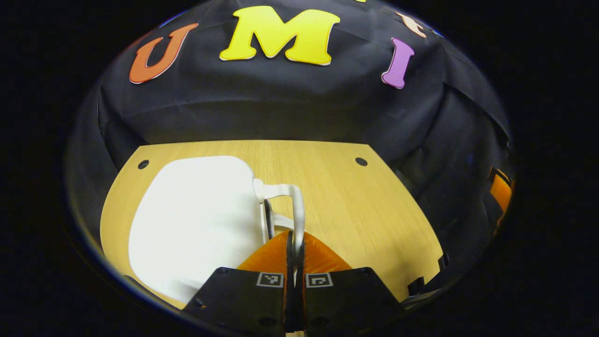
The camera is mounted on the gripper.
Estimate depth: the counter near (356, 210).
A. 65.4 cm
B. 34.9 cm
C. 122.4 cm
D. 18.7 cm

B. 34.9 cm

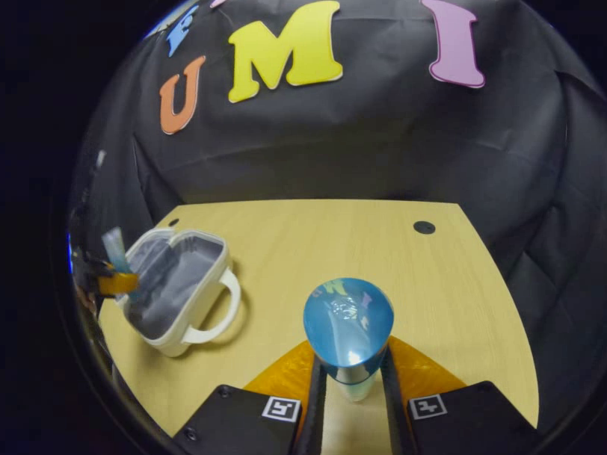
Estimate depth: the spot at pixel (445, 284).
A. 37.4 cm
B. 21.1 cm

A. 37.4 cm

